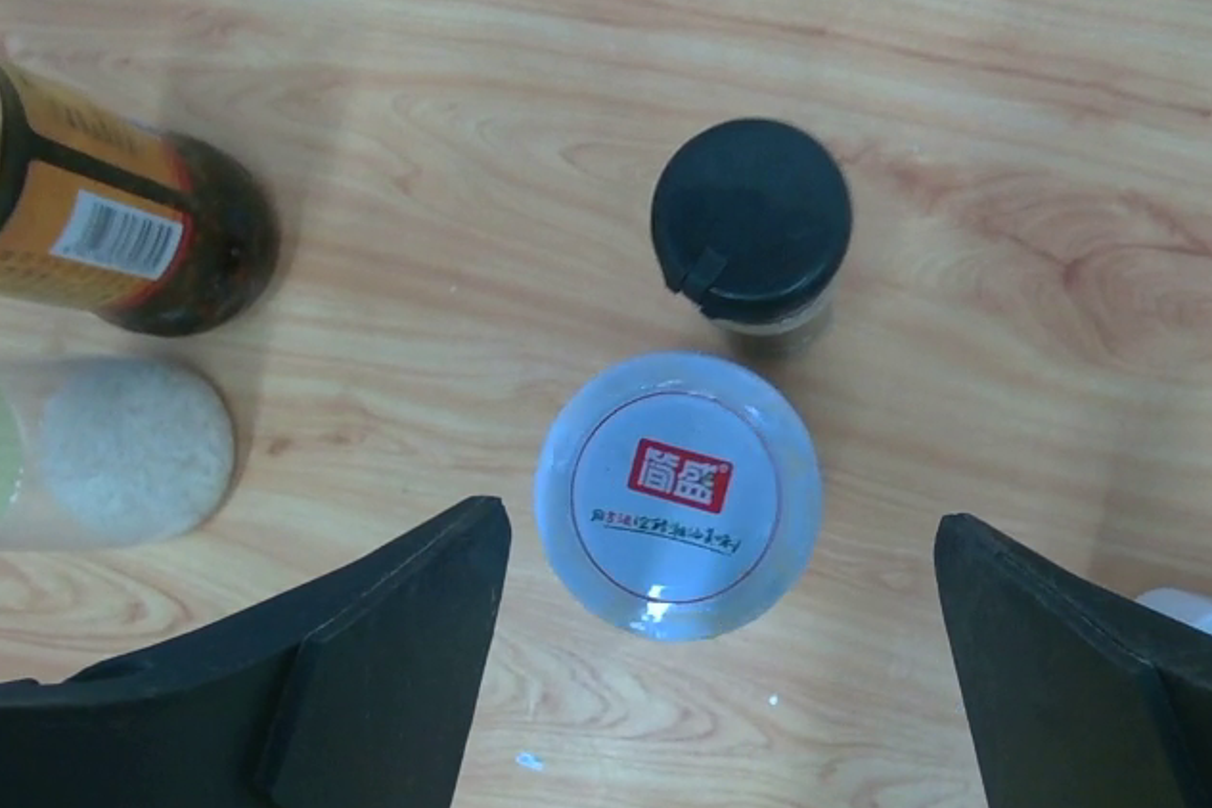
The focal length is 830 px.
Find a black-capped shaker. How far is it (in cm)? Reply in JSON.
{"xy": [751, 219], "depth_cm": 16.4}
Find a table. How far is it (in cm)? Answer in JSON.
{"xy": [1140, 182], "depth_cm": 25.8}
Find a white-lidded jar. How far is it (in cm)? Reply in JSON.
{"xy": [678, 494], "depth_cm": 17.2}
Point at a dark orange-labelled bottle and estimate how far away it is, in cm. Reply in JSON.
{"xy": [77, 221], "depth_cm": 20.5}
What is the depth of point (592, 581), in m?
0.17
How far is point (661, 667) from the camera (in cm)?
26.8
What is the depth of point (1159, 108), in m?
0.26
